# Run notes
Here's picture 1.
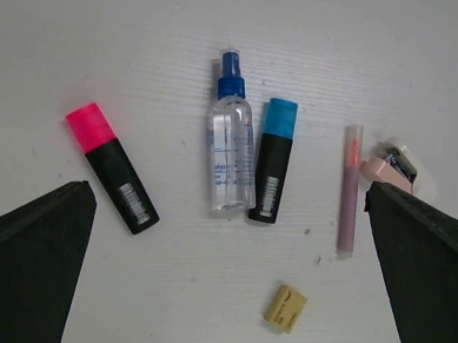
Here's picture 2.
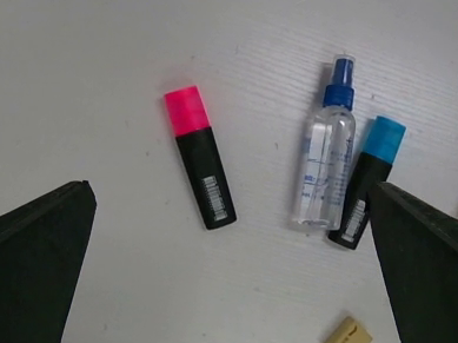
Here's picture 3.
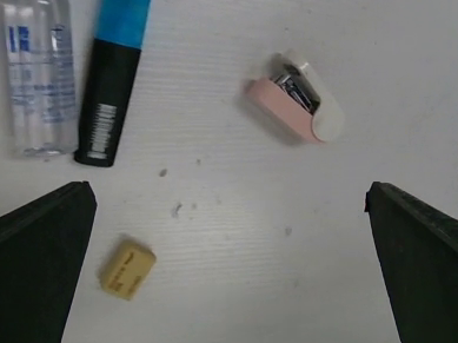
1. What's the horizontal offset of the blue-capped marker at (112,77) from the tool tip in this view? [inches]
2.8 inches left
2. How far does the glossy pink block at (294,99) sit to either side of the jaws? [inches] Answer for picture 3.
1.5 inches right
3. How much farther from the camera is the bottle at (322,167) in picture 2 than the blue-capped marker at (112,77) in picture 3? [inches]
3.3 inches
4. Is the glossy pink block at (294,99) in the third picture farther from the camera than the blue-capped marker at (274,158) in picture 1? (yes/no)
no
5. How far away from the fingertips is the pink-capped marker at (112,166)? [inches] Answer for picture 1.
about 8.7 inches
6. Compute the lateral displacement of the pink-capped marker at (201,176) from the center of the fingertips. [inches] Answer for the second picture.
1.1 inches left
